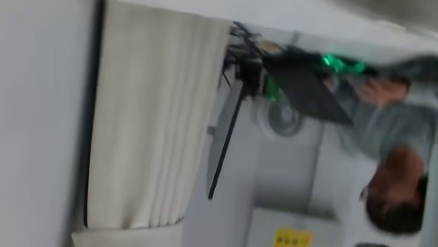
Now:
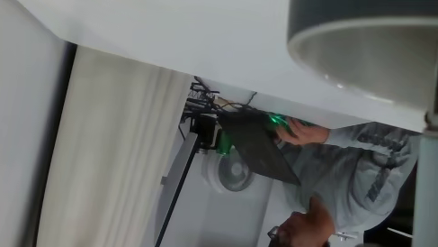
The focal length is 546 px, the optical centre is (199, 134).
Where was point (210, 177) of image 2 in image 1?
[260, 123]
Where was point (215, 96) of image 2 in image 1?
[258, 39]
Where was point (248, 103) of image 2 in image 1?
[294, 44]
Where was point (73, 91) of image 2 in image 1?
[108, 48]
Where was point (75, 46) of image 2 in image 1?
[105, 1]
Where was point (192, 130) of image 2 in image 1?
[237, 77]
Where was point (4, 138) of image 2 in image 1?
[42, 102]
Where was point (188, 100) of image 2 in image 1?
[230, 46]
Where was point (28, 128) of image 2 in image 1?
[65, 90]
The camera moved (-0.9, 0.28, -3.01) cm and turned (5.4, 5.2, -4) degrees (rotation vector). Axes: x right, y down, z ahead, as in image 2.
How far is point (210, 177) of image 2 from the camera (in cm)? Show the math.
In image 1: (260, 123)
Lens distortion: small
Corrected for the turn = (260, 123) rotated by (-5.4, -5.2, 4) degrees = (209, 177)
Shift in x = 209 − 210 = -1 px, too small to triangulate
Depth ≈ 255.7 cm
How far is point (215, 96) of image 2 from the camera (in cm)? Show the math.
In image 1: (258, 39)
Lens distortion: small
Corrected for the turn = (258, 39) rotated by (-5.4, -5.2, 4) degrees = (212, 94)
Shift in x = 212 − 215 = -3 px, too small to triangulate
Depth ≈ 139.2 cm
